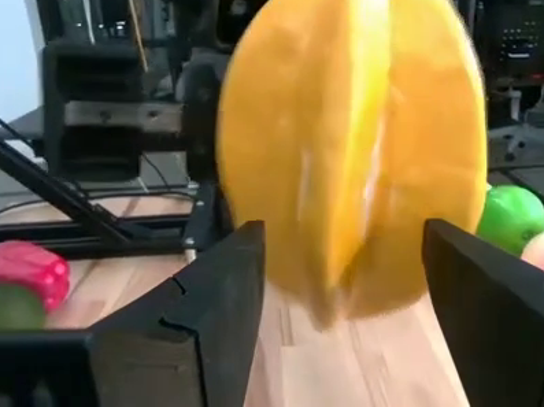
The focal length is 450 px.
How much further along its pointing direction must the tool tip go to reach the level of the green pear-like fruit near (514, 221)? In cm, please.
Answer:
34.1cm
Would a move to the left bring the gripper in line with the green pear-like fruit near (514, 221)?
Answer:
no
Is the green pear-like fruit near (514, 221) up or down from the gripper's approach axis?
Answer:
down
